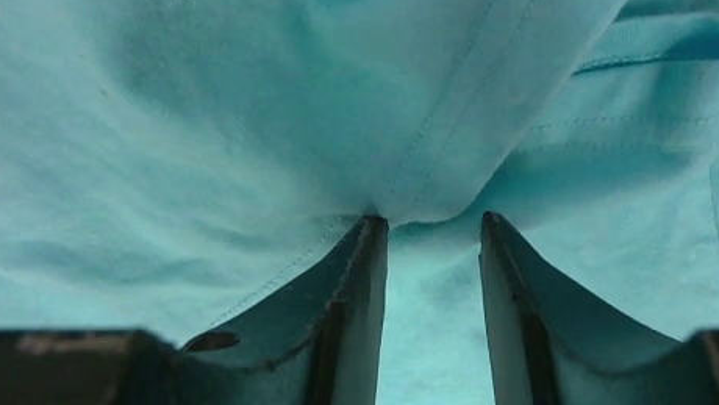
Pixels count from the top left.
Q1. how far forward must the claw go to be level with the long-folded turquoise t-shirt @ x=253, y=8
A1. Measured along the approach axis, the fingertips are short of the long-folded turquoise t-shirt by 0.019 m.

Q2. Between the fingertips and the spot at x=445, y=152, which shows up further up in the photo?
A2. The spot at x=445, y=152 is further up in the photo.

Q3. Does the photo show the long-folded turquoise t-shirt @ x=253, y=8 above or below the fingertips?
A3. The long-folded turquoise t-shirt @ x=253, y=8 appears above the fingertips in the photo.

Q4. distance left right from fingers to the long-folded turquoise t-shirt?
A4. With respect to the gripper tips, the lateral displacement of the long-folded turquoise t-shirt is 0.035 m to the left.

